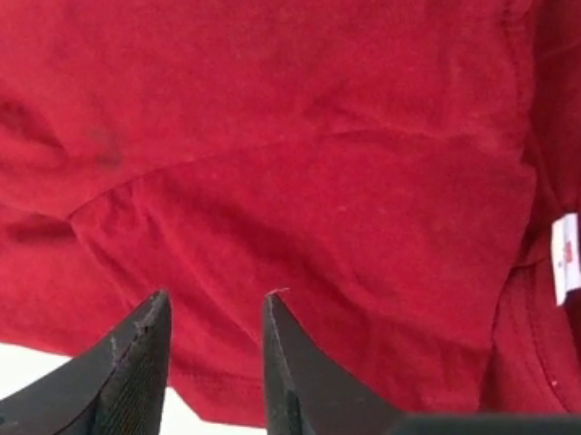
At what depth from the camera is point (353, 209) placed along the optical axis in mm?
240

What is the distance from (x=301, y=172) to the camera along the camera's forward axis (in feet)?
0.803

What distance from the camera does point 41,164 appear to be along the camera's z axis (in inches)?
11.75

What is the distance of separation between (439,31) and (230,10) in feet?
0.243

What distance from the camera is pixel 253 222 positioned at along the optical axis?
25.8 centimetres

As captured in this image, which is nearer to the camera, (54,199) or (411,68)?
(411,68)

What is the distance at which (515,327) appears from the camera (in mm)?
223

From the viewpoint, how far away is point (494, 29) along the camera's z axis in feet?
0.618

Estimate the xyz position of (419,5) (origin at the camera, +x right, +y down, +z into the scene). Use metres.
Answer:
(0.039, -0.064, 0.197)

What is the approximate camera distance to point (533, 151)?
0.210 metres

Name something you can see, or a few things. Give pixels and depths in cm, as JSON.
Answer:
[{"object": "shirt", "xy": [274, 117], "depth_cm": 23.9}]

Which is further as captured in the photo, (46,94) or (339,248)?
(46,94)

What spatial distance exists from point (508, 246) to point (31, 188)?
217 millimetres

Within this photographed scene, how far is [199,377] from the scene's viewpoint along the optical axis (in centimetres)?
29.3

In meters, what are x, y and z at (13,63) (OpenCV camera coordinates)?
(-0.129, -0.071, 0.285)

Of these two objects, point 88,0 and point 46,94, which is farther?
point 46,94

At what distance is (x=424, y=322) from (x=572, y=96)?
0.301 feet

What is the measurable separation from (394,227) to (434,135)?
0.038m
